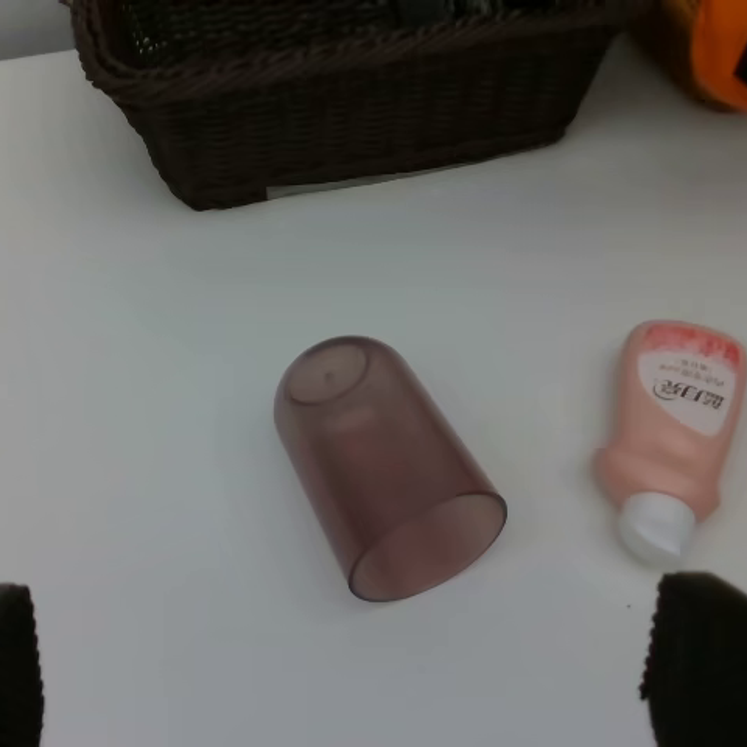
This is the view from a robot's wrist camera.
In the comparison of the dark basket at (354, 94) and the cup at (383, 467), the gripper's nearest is the cup.
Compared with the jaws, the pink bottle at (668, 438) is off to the right.
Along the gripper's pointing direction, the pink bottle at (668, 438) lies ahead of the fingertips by 22.1 cm.
